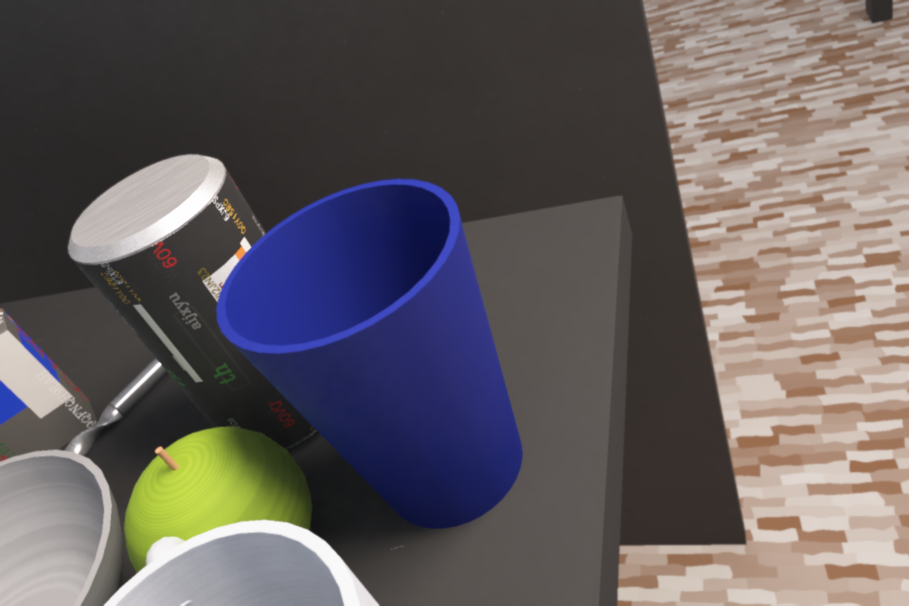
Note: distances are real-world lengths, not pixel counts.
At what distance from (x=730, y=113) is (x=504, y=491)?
1592 millimetres

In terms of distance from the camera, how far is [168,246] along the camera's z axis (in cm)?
27.0

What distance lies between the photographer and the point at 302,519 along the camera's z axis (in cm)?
27.3

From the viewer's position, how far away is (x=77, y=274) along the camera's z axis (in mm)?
838

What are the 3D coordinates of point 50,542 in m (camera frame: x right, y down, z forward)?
(-0.175, 0.104, 0.330)

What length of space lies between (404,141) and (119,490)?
376 mm

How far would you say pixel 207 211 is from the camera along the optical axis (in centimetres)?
27.7

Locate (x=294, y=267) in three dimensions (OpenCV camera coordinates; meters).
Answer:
(-0.057, -0.013, 0.270)

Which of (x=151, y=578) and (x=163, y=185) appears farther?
(x=163, y=185)

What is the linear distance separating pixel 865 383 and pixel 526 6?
0.802 m

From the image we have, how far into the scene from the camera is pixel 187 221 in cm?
27.1

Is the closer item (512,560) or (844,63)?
(512,560)

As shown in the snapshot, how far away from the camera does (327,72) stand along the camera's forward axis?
608 mm

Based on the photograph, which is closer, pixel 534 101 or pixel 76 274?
pixel 534 101

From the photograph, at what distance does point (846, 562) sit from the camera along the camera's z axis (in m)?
0.892

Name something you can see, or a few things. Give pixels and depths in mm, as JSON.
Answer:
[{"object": "can", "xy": [176, 282], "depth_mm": 278}]

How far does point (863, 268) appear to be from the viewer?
1216mm

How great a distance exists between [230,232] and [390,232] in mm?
63
